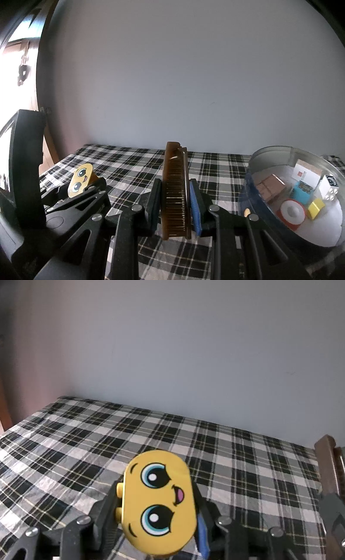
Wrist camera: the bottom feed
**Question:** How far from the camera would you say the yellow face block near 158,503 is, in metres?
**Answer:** The yellow face block near 158,503 sits about 0.084 m away.

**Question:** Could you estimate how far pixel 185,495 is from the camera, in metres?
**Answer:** It's roughly 0.088 m from the lens.

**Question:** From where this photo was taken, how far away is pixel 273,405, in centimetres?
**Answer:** It's 31.5 cm away.

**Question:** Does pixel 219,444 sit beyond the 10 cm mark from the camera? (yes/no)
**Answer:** yes

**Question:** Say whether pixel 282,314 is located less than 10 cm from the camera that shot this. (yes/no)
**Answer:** no

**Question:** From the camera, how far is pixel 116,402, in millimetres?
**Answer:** I'd estimate 401 mm.

